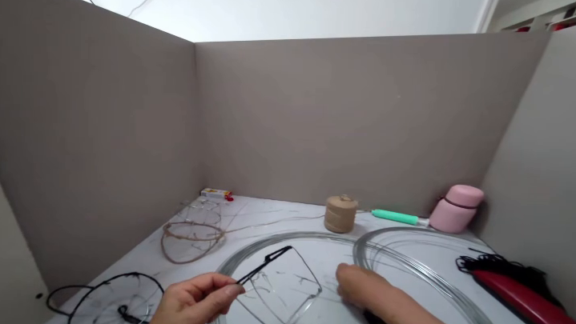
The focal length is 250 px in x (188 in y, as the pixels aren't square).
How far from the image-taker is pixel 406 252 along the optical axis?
615 millimetres

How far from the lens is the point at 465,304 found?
0.49 metres

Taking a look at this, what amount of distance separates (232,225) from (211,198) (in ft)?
0.65

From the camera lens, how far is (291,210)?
791 millimetres

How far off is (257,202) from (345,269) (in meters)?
0.45

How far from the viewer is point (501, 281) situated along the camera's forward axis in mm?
516

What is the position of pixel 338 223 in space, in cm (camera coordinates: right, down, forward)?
(12.3, 20.9, 66.5)

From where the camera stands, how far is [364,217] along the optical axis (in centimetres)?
78.8

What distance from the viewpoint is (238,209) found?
77.2 centimetres

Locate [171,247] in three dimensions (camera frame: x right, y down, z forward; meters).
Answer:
(-0.266, 0.260, 0.548)

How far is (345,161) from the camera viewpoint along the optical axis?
1.06m

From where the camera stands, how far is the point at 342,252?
1.920 feet

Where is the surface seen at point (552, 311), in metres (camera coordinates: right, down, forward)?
(0.424, 0.324, 0.468)

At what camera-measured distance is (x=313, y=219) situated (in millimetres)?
731

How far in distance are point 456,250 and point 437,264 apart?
0.327 feet
